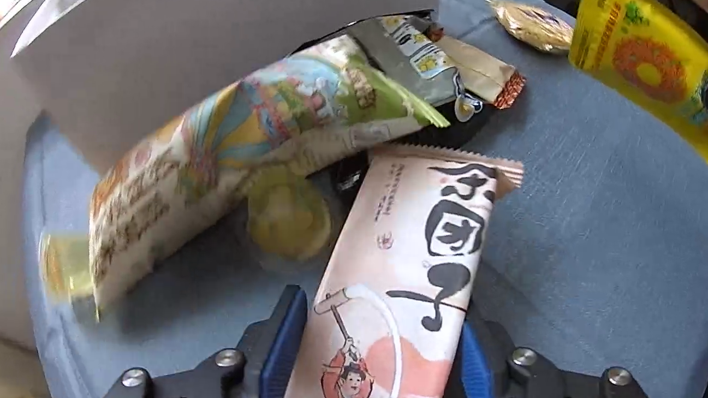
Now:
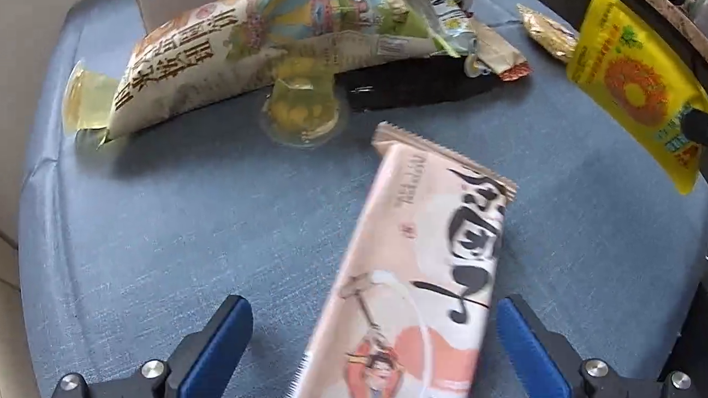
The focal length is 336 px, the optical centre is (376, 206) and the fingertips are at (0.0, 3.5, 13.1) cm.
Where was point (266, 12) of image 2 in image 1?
[208, 140]
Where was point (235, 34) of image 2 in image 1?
[184, 177]
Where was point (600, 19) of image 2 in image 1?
out of view
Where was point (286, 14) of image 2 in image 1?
[232, 133]
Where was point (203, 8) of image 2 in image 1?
[139, 150]
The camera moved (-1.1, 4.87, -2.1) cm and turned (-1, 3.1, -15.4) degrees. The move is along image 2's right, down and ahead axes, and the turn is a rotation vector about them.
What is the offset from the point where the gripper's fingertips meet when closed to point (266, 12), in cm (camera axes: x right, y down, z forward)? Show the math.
Same point in image 1: (208, 140)
Lens distortion: too large to triangulate
Depth by eye ≈ 14.3 cm
Right of the camera ≈ -5.6 cm
Down from the camera ≈ -9.8 cm
Offset = (right, down, depth) − fingertips = (-5.6, -9.8, 14.3) − (0.0, 3.5, 13.1) = (-5.6, -13.3, 1.2) cm
Is that point where the fingertips would close? no
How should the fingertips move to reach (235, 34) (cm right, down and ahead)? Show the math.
Same point in image 1: (184, 177)
Lens distortion: too large to triangulate
Depth by eye ≈ 14.2 cm
Right of the camera ≈ -7.1 cm
Down from the camera ≈ -8.6 cm
Offset = (right, down, depth) − fingertips = (-7.1, -8.6, 14.2) − (0.0, 3.5, 13.1) = (-7.1, -12.1, 1.1) cm
Is that point where the fingertips would close? no
